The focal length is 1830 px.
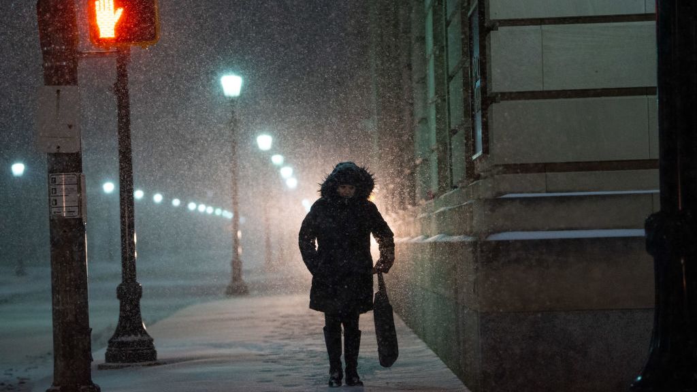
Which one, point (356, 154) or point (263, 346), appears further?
point (356, 154)

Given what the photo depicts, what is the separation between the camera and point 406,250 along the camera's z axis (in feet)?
77.9

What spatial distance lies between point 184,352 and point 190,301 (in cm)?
2346

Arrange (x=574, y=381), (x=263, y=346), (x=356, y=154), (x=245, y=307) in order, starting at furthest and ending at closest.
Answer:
(x=356, y=154) → (x=245, y=307) → (x=263, y=346) → (x=574, y=381)

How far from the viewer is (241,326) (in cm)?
2742

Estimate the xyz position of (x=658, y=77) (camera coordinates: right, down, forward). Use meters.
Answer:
(1.06, -0.41, 6.25)

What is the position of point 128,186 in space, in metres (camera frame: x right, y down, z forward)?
(-2.33, -0.10, 19.33)

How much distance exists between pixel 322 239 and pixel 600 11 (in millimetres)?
2747

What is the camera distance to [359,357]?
1842 cm

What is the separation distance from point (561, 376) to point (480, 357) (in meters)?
0.56

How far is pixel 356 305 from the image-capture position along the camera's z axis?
13864 millimetres

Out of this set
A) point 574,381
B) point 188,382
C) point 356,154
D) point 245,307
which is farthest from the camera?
point 356,154

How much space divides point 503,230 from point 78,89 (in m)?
3.21

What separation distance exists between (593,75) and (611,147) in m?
0.52

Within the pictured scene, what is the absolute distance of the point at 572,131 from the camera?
42.3 ft

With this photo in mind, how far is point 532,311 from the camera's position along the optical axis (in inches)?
491

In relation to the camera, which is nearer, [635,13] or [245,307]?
[635,13]

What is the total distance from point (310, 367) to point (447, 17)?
3.63 meters

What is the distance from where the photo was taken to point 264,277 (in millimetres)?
70400

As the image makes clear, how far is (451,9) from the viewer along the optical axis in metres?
16.8

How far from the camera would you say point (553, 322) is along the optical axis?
40.7 feet

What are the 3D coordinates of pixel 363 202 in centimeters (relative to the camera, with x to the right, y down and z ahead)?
(12, 5, 1411)

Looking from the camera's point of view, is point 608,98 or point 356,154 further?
point 356,154
